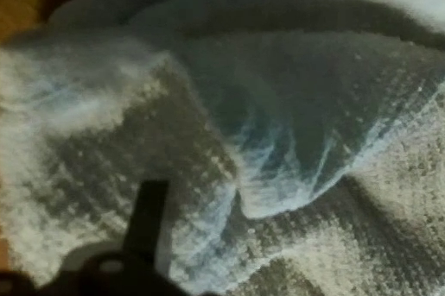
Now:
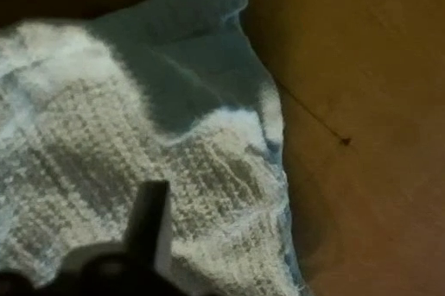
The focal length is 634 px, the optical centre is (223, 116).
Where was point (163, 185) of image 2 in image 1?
on the gripper
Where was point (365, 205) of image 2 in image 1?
out of view
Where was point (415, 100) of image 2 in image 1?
out of view
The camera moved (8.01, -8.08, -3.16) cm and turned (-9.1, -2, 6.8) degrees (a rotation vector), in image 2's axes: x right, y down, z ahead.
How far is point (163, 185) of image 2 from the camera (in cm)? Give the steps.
Same point in image 1: it moves with the camera, so can't triangulate
Estimated depth: about 15.2 cm
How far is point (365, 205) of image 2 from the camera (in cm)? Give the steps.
Same point in image 1: out of view, so can't triangulate
Estimated depth: about 32.5 cm
